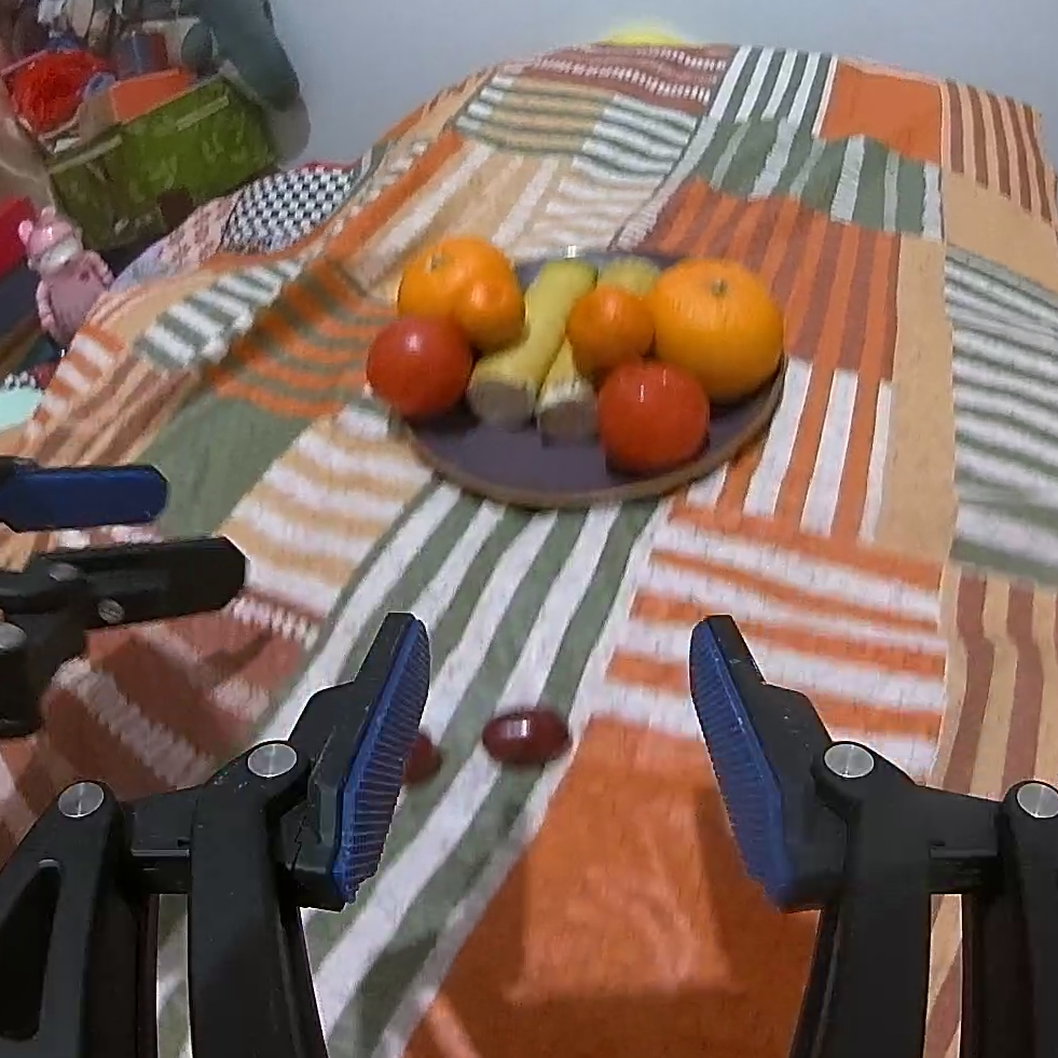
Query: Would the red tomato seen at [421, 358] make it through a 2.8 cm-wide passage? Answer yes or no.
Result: No.
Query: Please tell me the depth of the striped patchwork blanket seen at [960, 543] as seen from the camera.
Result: 23.3 cm.
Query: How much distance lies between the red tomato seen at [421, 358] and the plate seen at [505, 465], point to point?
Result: 6.1 cm.
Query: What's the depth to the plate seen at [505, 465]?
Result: 29.5 cm.
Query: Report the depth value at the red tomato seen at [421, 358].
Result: 29.1 cm.
